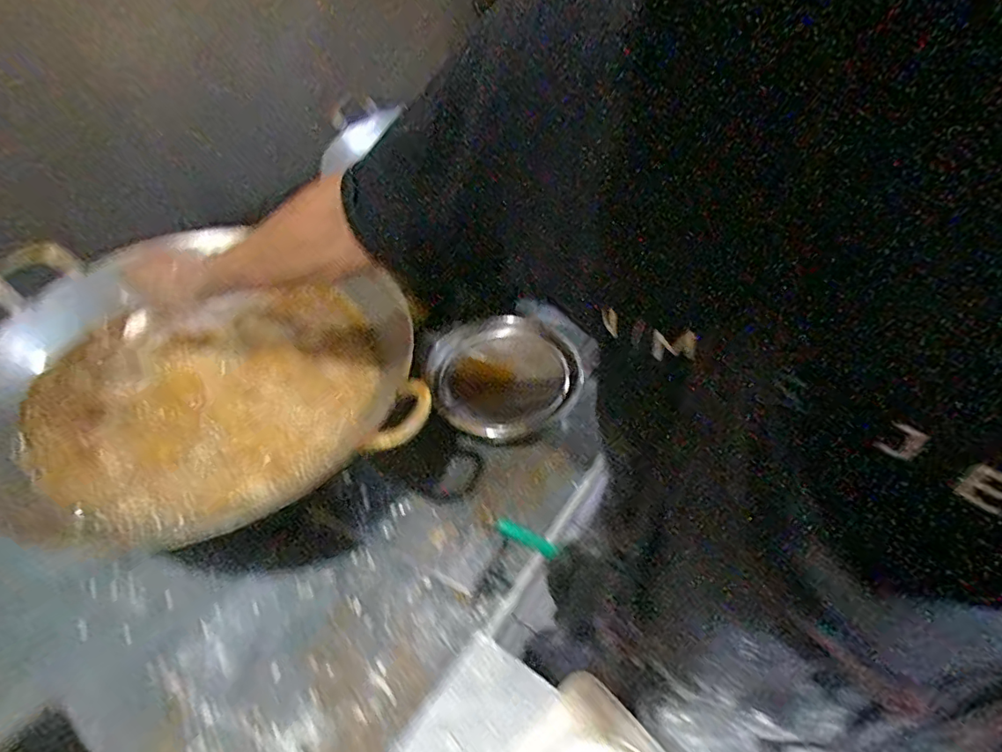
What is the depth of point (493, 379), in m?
0.870
